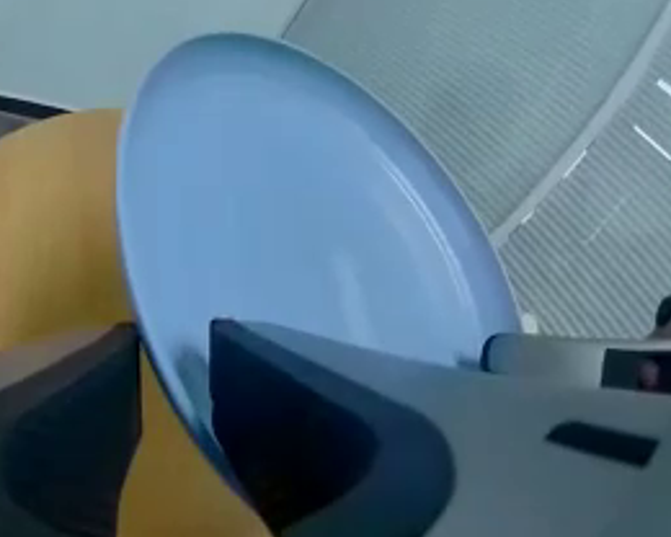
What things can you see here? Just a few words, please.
Blue plate, gripper fingers, yellowish wooden surface, blinds

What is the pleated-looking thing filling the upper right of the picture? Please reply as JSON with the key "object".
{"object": "window blinds"}

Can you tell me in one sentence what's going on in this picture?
A gripper with dark fingertips is holding a shiny light blue plate by its edge, with a yellowish wooden surface and window blinds behind it.

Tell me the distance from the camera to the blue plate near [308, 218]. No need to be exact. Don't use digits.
seventeen centimetres

